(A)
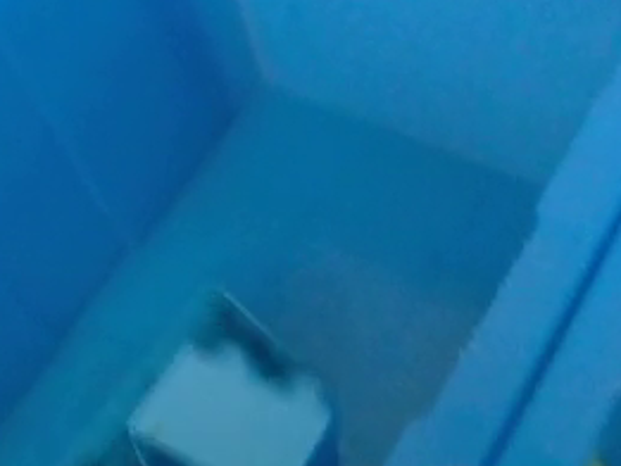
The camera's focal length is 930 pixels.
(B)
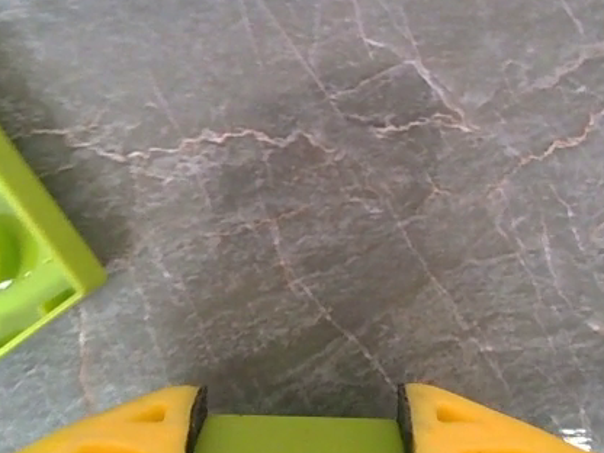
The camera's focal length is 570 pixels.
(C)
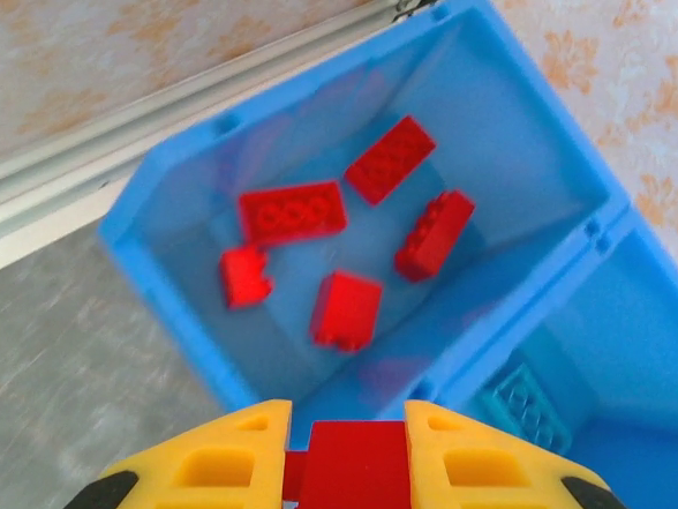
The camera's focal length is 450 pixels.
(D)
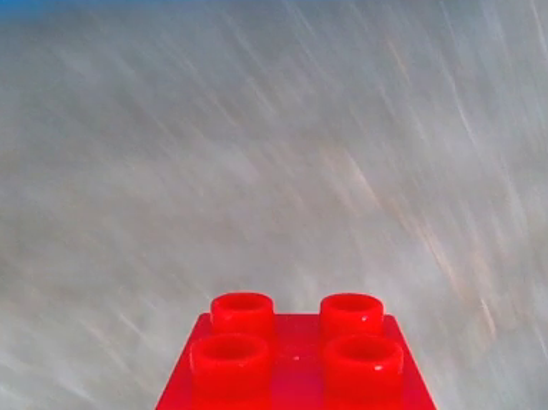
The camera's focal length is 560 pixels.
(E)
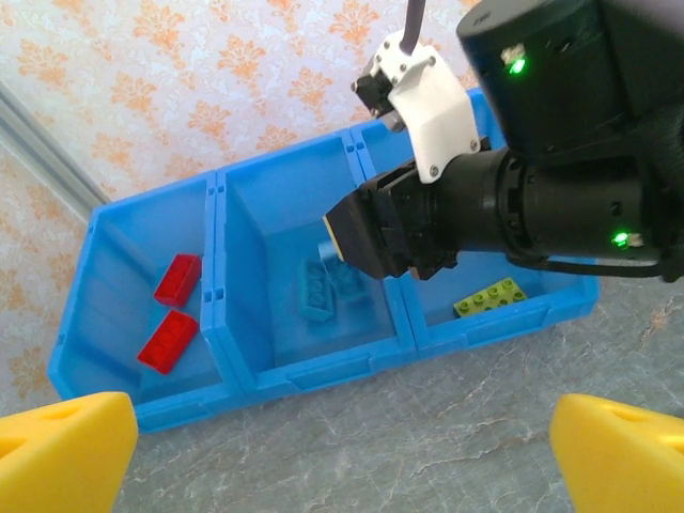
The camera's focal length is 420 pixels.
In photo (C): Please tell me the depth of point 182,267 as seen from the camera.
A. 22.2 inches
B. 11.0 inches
B
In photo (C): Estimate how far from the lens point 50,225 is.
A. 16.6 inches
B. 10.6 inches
B
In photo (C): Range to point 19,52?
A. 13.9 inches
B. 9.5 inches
B
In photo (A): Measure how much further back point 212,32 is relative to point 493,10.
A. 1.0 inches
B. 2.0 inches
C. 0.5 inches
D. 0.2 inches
B
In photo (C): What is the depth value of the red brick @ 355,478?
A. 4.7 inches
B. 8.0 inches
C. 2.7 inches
C
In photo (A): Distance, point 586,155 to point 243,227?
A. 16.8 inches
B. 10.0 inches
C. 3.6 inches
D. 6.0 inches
D
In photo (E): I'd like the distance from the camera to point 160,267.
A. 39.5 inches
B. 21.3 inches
B
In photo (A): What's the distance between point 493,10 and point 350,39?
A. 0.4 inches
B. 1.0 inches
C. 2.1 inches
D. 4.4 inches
C
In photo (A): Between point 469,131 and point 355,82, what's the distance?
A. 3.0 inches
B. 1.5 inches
B
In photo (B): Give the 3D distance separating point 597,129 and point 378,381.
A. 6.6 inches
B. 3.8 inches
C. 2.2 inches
C
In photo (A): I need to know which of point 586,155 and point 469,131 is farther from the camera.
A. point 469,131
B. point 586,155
A
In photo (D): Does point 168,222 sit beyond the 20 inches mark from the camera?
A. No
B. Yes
A
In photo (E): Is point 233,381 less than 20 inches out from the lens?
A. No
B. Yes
B
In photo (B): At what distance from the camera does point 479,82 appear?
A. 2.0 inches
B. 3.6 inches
B
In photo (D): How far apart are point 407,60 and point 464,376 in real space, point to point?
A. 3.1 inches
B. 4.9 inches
B
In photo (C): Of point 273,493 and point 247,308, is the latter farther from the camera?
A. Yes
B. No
A
